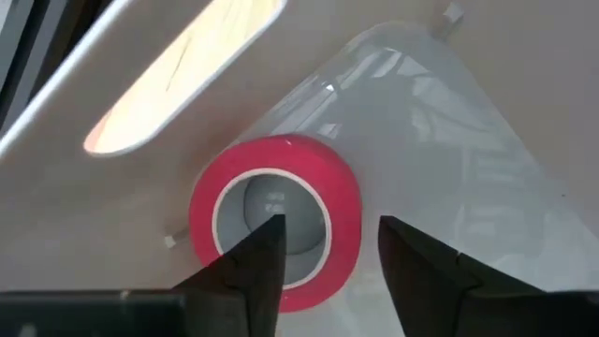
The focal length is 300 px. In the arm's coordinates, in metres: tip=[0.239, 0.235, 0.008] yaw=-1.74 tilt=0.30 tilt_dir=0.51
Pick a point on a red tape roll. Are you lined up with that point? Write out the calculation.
Red tape roll: at (292, 154)
Going straight down, the gripper lands at: (330, 224)
Error right in the picture ≈ -0.011 m
Error up in the picture ≈ 0.025 m
Picture right, in the arm's axes = (cos(yaw), sin(yaw)) = (cos(-1.74), sin(-1.74)) = (-0.168, -0.986)
Picture up, in the arm's axes = (-sin(yaw), cos(yaw)) = (0.986, -0.168)
Move = error right * picture right + error up * picture up = -0.011 * (-0.168, -0.986) + 0.025 * (0.986, -0.168) = (0.026, 0.007) m
New position = tip + move = (0.239, 0.235) + (0.026, 0.007) = (0.265, 0.242) m
Length of the move = sqrt(0.026^2 + 0.007^2) = 0.027 m
Lined up (within 0.02 m)? 0.027 >= 0.02, so no
